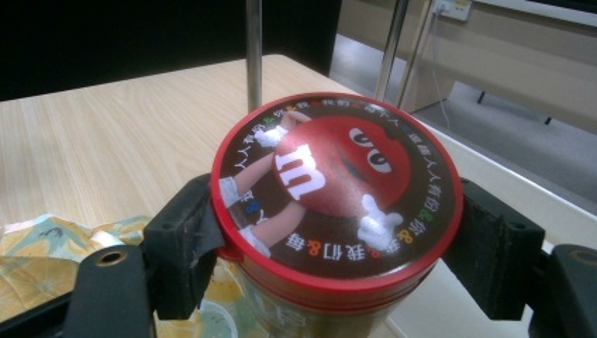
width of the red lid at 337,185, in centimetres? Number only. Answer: 6.3
